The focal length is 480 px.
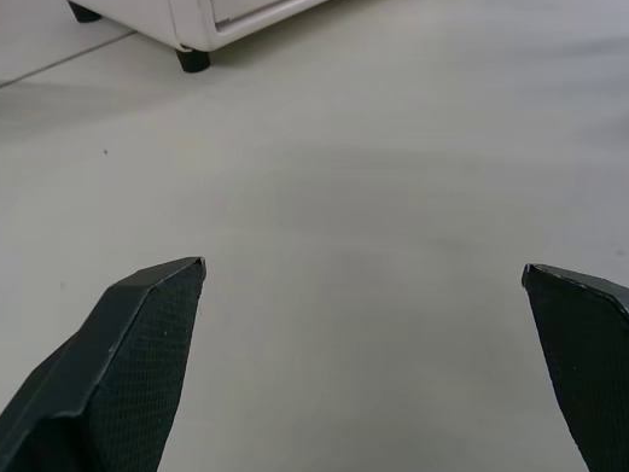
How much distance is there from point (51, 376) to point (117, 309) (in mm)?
13

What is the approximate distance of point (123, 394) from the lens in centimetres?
6.4

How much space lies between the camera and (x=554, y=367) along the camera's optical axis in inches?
3.39

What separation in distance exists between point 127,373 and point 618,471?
0.072m

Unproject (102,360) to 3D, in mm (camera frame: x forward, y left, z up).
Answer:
(61, 27, -16)

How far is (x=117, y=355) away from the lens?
63mm

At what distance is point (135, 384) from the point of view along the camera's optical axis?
6.7 cm

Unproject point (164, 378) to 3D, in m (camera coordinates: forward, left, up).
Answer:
(0.078, 0.024, -0.023)

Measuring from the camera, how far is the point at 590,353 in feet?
0.245

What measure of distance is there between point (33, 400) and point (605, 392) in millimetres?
80

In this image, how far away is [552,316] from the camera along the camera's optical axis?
88 millimetres

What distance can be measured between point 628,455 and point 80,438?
74mm

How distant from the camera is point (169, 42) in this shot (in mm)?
299

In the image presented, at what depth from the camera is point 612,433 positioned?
69 mm

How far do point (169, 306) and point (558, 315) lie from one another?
7.0cm

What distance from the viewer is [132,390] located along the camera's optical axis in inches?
2.61

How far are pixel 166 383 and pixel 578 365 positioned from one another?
0.227ft

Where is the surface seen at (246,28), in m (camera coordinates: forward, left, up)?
(0.292, 0.041, 0.127)
